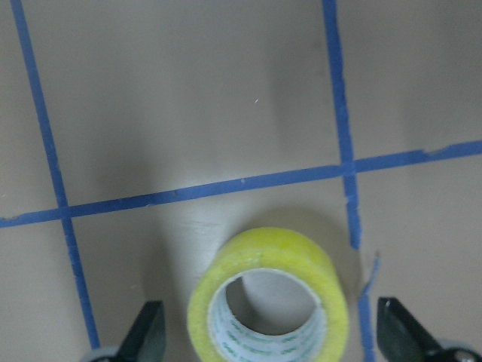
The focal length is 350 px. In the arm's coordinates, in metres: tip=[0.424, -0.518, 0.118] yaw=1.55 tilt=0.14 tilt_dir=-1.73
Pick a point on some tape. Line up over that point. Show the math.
Tape: at (282, 252)
Going straight down, the gripper lands at: (276, 258)
Error right in the image ≈ 0.004 m
Error up in the image ≈ 0.004 m
Image right, in the arm's axes = (cos(yaw), sin(yaw)) = (cos(1.55), sin(1.55)) = (0.021, 1.000)
Image up, in the arm's axes = (-sin(yaw), cos(yaw)) = (-1.000, 0.021)
Move = error right × image right + error up × image up = 0.004 × (0.021, 1.000) + 0.004 × (-1.000, 0.021) = (-0.004, 0.004) m
New position = tip + move = (0.424, -0.518) + (-0.004, 0.004) = (0.420, -0.514) m
Length of the move = √((-0.004)² + 0.004²) = 0.006 m
Lined up before moving (within 0.02 m)? 0.006 < 0.02, so yes
